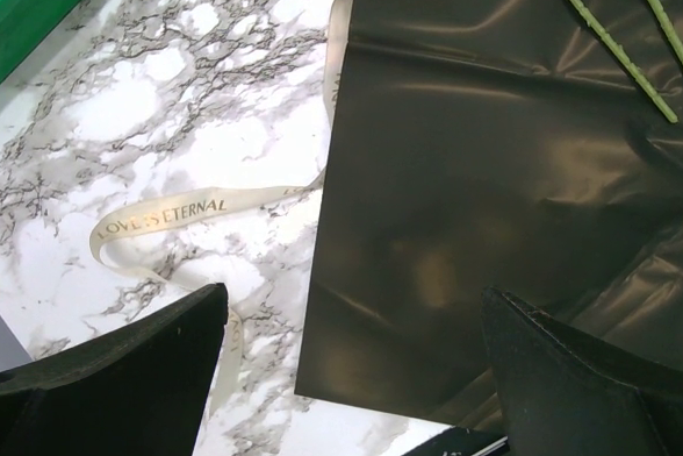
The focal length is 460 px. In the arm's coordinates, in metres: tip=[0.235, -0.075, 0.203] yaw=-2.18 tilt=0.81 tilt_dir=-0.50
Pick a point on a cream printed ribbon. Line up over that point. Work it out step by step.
Cream printed ribbon: at (175, 211)
Going straight down, the gripper lands at: (392, 244)
Offset right in the picture ≈ -0.169 m
Offset up in the picture ≈ 0.025 m
Picture right, in the arm's axes = (cos(yaw), sin(yaw)) = (cos(-2.18), sin(-2.18)) = (-0.572, -0.820)
Picture up, in the arm's axes = (-sin(yaw), cos(yaw)) = (0.820, -0.572)
Move = offset right * picture right + offset up * picture up = -0.169 * (-0.572, -0.820) + 0.025 * (0.820, -0.572) = (0.117, 0.124) m
Target = tip + move = (0.235, -0.075) + (0.117, 0.124) = (0.352, 0.049) m
Distance to move = sqrt(0.117^2 + 0.124^2) = 0.170 m
Lined up to begin with (within 0.02 m)? 0.170 >= 0.02, so no
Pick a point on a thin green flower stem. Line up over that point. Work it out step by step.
Thin green flower stem: at (617, 50)
Going straight down, the gripper lands at: (392, 244)
Offset right in the picture ≈ 0.151 m
Offset up in the picture ≈ 0.130 m
Picture right, in the arm's axes = (cos(yaw), sin(yaw)) = (cos(-2.18), sin(-2.18)) = (-0.572, -0.820)
Picture up, in the arm's axes = (-sin(yaw), cos(yaw)) = (0.820, -0.572)
Move = offset right * picture right + offset up * picture up = 0.151 * (-0.572, -0.820) + 0.130 * (0.820, -0.572) = (0.020, -0.198) m
Target = tip + move = (0.235, -0.075) + (0.020, -0.198) = (0.255, -0.273) m
Distance to move = sqrt(0.020^2 + (-0.198)^2) = 0.199 m
Lined up to begin with (within 0.02 m)? 0.199 >= 0.02, so no
